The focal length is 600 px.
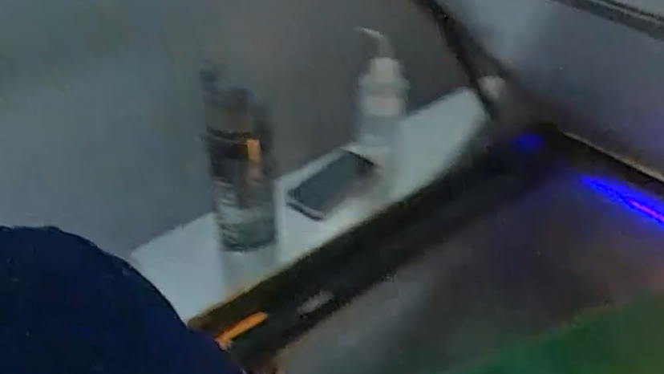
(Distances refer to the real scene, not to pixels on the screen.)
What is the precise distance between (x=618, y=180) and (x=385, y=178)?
0.459 meters

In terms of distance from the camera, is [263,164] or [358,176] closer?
[263,164]

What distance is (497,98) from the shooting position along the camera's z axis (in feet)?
3.567

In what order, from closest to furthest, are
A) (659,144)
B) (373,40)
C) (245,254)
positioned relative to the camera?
(245,254) → (373,40) → (659,144)

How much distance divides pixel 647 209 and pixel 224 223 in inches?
30.55

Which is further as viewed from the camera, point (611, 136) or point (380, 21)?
point (611, 136)

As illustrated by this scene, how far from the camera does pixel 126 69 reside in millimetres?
751

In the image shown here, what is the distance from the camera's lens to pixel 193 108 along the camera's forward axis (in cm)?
74.1

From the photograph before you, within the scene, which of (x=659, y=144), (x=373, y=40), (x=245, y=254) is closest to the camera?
(x=245, y=254)

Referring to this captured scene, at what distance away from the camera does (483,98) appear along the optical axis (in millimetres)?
1090

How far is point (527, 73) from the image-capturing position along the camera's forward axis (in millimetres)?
1002

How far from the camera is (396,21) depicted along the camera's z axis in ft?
2.985

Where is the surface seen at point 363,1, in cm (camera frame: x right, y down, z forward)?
(4.6, -27.1, 87.9)

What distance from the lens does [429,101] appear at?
1129 mm

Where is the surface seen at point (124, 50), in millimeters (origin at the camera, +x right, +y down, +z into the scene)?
(-262, -172, 761)

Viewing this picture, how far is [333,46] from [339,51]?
16 millimetres

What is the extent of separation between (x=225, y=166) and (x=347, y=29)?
1.086 feet

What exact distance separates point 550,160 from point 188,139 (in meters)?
0.724

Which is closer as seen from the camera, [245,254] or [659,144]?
[245,254]

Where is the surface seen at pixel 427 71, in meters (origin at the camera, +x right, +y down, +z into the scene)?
(0.163, -0.199, 1.034)

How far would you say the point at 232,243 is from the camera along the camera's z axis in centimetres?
86.2

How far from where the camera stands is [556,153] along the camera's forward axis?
115.3 cm

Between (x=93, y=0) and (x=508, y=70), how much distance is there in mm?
644
